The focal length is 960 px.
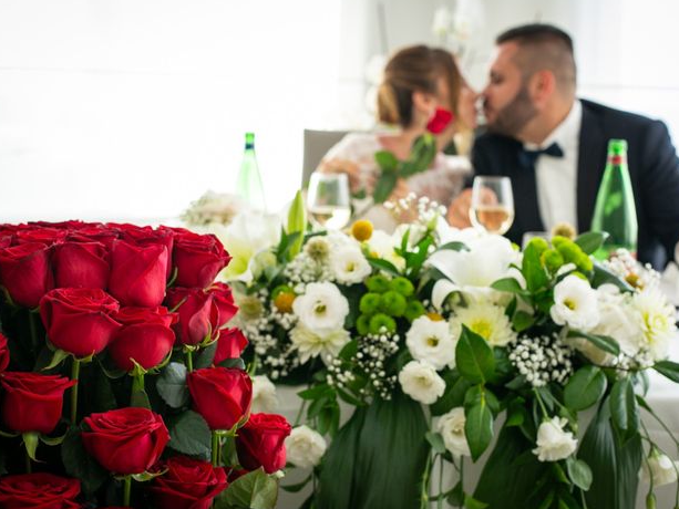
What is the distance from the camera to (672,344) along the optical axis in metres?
1.24

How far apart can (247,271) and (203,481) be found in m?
0.54

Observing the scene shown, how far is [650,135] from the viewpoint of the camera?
8.89 feet

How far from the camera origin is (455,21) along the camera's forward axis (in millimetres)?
3641

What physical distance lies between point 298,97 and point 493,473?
298cm

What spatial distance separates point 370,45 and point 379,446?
325 centimetres

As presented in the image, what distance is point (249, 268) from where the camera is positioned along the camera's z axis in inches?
39.8

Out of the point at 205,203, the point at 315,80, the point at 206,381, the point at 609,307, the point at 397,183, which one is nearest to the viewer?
the point at 206,381

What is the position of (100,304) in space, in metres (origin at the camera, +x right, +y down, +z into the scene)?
(-0.11, 0.02, 0.45)

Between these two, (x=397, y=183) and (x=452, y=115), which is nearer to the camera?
(x=397, y=183)

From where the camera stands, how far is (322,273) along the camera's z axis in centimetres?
99

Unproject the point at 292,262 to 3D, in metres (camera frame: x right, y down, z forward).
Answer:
(-0.05, 0.01, 1.00)

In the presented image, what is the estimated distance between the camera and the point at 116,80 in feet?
10.2

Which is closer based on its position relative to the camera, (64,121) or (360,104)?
(64,121)

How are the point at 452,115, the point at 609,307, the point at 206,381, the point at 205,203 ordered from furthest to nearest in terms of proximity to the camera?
the point at 452,115 > the point at 205,203 > the point at 609,307 > the point at 206,381

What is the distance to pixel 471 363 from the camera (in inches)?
34.2

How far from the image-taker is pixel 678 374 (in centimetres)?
95

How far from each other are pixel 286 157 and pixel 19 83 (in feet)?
4.03

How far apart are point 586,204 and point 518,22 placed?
1.43 m

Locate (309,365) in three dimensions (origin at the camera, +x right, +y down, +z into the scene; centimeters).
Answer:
(-3, 12, 101)

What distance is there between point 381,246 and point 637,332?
0.28 meters

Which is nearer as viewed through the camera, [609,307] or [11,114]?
[609,307]

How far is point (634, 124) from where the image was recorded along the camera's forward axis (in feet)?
9.01
